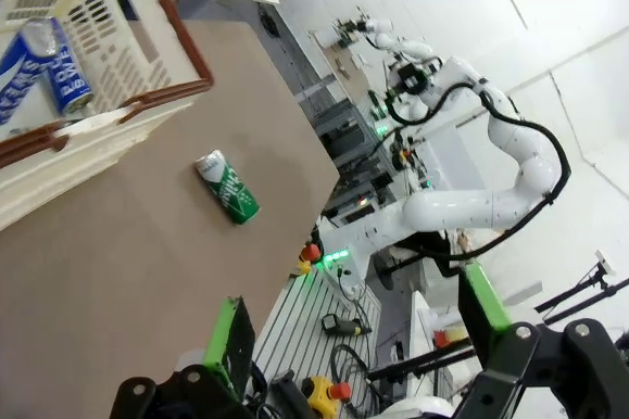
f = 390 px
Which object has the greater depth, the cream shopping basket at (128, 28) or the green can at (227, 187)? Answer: The green can, it's more distant.
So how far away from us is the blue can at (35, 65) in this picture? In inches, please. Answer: That's 11.7 inches.
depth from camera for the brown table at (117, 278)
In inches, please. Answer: That's 16.4 inches.
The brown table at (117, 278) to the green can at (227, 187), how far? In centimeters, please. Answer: Just about 26.9 centimeters.
